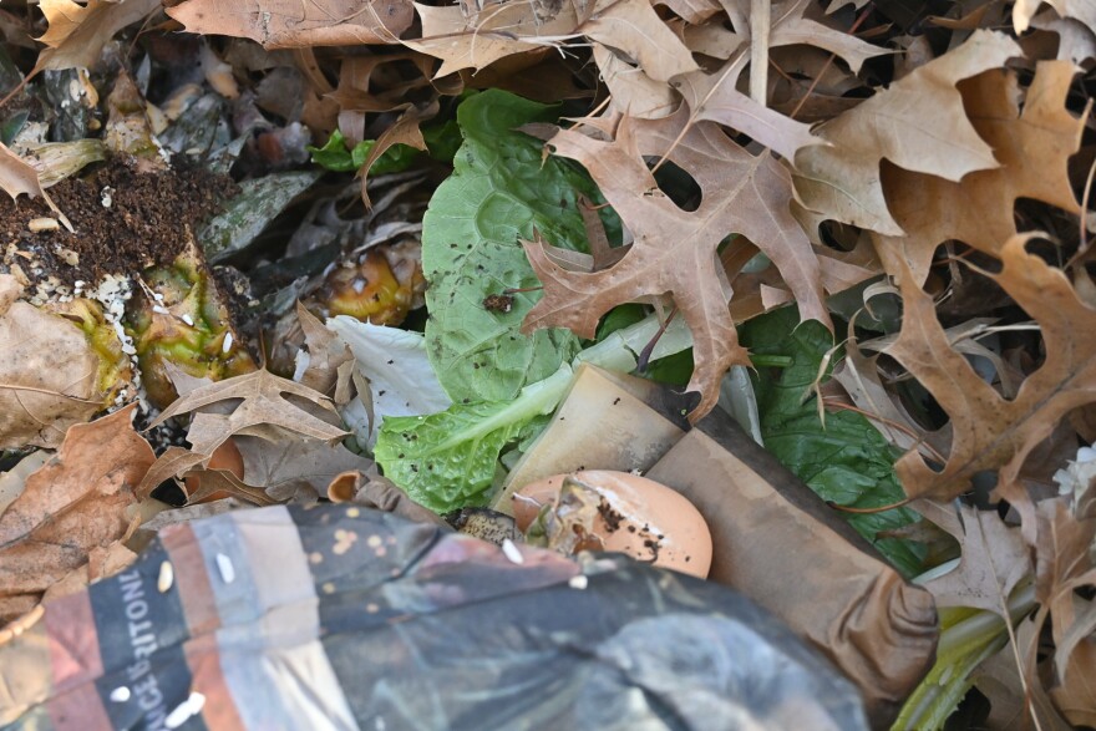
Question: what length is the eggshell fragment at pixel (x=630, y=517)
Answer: 1.9 inches.

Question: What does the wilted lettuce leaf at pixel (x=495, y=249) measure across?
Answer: 2.4 inches.

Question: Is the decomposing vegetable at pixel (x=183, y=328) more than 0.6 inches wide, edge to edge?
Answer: Yep.

